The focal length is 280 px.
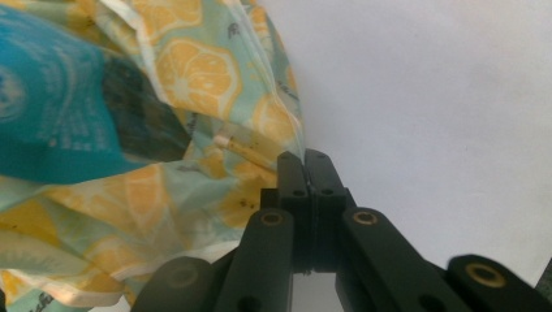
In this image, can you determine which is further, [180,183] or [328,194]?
[180,183]

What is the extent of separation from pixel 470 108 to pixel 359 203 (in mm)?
121

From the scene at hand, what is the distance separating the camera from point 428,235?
226mm

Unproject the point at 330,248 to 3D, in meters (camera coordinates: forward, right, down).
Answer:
(0.082, 0.016, 0.027)

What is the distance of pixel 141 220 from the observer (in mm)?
120

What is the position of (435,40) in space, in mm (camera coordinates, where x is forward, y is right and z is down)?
(247, 140, -101)

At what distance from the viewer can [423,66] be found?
24.6cm

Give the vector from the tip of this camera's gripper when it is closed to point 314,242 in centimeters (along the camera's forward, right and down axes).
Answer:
(-3.0, 0.3, 1.9)

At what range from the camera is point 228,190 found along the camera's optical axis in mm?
135

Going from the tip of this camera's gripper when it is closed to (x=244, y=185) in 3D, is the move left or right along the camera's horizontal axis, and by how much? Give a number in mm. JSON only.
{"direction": "left", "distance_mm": 24}

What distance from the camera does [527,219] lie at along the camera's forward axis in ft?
0.711

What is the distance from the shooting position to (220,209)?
139 millimetres

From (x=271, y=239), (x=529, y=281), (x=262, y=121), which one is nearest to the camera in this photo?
(x=271, y=239)

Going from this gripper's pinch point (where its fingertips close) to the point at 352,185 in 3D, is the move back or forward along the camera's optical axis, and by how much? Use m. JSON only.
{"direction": "forward", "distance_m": 0.131}

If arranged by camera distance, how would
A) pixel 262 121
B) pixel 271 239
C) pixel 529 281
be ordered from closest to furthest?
pixel 271 239 < pixel 262 121 < pixel 529 281

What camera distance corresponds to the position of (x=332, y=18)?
0.267 m

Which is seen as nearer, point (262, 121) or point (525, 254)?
point (262, 121)

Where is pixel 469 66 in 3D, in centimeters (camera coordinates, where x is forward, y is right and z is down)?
(23.9, 16.5, -7.6)

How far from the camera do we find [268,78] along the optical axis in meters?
0.127

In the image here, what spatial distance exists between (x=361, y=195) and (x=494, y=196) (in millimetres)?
102

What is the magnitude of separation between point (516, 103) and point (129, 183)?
286 millimetres

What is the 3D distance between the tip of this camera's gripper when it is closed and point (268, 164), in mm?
25

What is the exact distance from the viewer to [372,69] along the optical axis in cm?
25.4

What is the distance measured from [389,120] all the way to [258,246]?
0.216m

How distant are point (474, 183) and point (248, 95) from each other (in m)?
0.205

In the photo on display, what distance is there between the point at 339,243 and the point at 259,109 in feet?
0.224
